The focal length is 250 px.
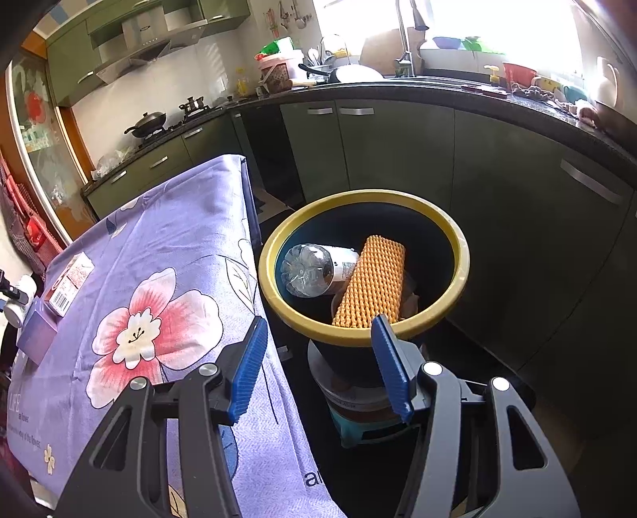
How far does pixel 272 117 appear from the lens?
1031mm

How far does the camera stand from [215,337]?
0.520 ft

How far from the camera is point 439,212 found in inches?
10.61

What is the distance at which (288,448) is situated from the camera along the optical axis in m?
0.122

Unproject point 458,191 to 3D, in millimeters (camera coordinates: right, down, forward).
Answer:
(326, -166, 479)

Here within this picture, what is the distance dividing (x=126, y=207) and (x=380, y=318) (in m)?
0.543

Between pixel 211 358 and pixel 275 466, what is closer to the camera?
pixel 275 466

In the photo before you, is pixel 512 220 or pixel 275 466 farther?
pixel 512 220

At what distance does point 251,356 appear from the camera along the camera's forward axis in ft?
0.303

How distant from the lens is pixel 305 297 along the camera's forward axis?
0.281 metres

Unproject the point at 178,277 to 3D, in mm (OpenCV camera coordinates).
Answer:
(-134, 14, 212)

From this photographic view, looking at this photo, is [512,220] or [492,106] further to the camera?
[512,220]

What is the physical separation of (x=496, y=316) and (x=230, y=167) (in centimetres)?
76.4

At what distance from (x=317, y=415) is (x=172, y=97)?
249.2 cm

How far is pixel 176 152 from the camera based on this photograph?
1.458 m

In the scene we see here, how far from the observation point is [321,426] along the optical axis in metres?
0.663

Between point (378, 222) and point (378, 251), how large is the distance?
0.213 feet

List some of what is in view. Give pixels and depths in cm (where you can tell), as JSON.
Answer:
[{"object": "orange mesh sleeve", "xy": [374, 279]}, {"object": "clear plastic bottle", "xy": [311, 271]}, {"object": "yellow-rimmed bin", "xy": [358, 199], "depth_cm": 33.8}, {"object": "stool", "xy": [358, 407], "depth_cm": 38.6}, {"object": "carton", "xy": [70, 283]}]
